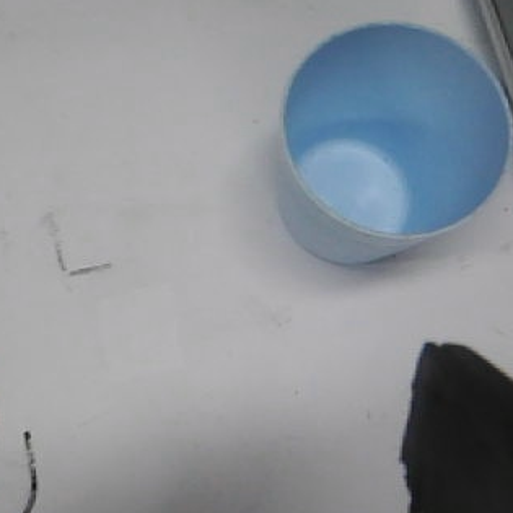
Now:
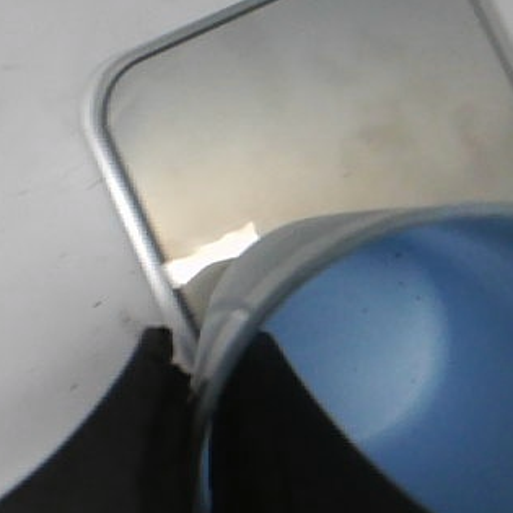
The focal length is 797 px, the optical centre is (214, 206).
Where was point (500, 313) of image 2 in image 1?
out of view
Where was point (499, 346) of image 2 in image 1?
out of view
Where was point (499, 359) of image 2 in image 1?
out of view
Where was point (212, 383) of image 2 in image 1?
on the gripper
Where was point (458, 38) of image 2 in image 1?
out of view
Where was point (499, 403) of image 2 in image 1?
out of view
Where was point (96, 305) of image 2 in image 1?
hidden
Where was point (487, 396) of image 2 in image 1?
out of view
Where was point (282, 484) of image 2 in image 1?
on the gripper
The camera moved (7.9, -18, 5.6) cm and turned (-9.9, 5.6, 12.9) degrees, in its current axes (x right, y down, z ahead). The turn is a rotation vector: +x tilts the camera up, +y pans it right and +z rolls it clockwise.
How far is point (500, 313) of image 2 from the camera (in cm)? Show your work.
Same point in image 1: out of view, so can't triangulate
Depth ≈ 18.0 cm
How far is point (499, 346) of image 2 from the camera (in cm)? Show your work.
Same point in image 1: out of view, so can't triangulate
Depth ≈ 17.9 cm
